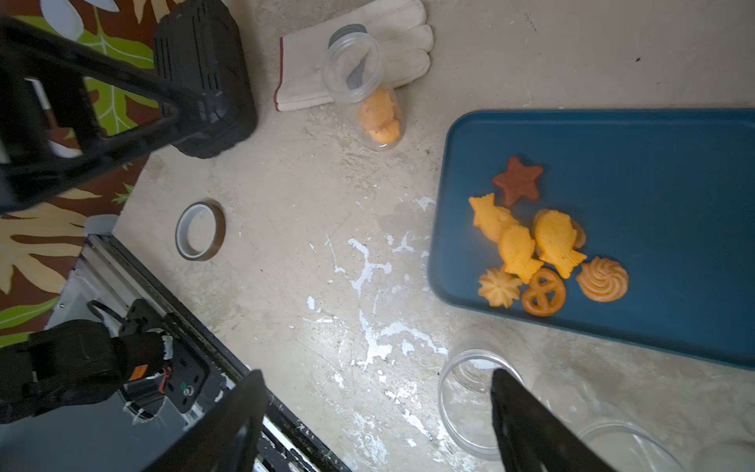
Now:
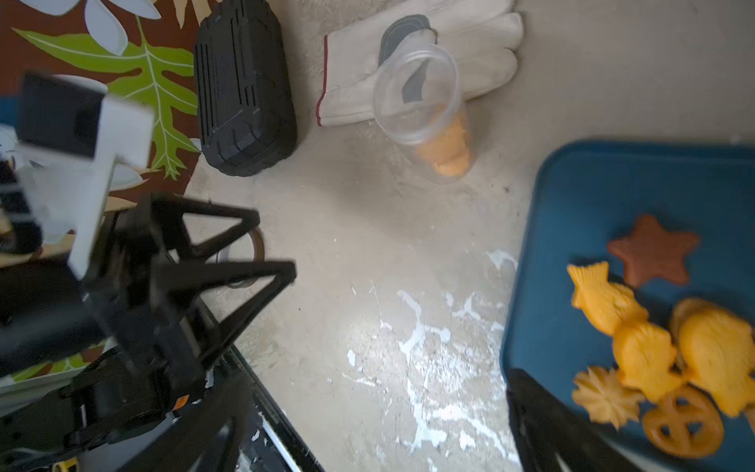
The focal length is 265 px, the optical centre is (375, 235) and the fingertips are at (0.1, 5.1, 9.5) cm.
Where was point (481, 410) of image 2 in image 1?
[417, 321]
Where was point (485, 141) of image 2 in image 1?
[410, 117]
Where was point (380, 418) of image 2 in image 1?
[337, 348]
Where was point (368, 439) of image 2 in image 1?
[328, 369]
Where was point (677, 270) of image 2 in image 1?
[533, 190]
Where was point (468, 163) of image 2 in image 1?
[398, 133]
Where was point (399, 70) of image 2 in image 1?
[340, 52]
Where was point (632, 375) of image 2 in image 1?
[511, 263]
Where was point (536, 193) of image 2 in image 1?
[447, 150]
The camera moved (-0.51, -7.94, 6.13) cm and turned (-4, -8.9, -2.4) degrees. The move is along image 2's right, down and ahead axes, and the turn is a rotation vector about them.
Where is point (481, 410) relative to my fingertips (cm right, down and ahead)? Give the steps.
Same point in image 1: (417, 321)
Lens distortion: small
Corrected for the turn = (417, 321) rotated by (4, 8.9, 2.4) degrees = (456, 306)
Shift in y = 306 - 410 = -104 px
Pixels from centre = 306 - 235 = 71 px
Depth = (focal length · move down - pixels from centre · move ahead) / shift = (265 · (-7.94) - 71 · 6.13) / (-104) = (-2104.1 - 435.23) / (-104) = -2539.33 / (-104) = 24.4 cm
Right of the camera ≈ 9.7 cm
Down from the camera ≈ 15.1 cm
Offset = (right, down, depth) - fingertips = (9.7, 15.1, 24.4) - (0.1, 5.1, 9.5) = (9.6, 10.0, 14.9) cm
Between the fingers? no
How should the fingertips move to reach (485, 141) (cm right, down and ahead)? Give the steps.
Same point in image 1: (410, 117)
Lens distortion: small, but non-square pixels can throw off triangulation
Estimated depth ≈ 27.8 cm
Right of the camera ≈ 11.5 cm
Down from the camera ≈ -9.2 cm
Offset = (right, down, depth) - fingertips = (11.5, -9.2, 27.8) - (0.1, 5.1, 9.5) = (11.4, -14.3, 18.3) cm
Between the fingers? no
